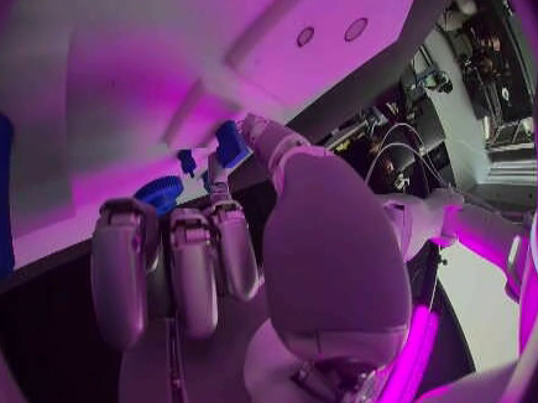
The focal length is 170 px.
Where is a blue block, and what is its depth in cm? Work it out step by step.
Pixel: (233, 148)
Edges: (219, 127), (237, 162)
Apparent span = √((237 − 219)² + (162 − 127)²) = 39 px
Physical span ≈ 2.8 cm
Depth = focal length × physical span / apparent span = 170 × 2.8 / 39 = 12.2 cm
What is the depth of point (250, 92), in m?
0.11
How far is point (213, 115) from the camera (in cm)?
11.0
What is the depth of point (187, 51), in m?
0.06
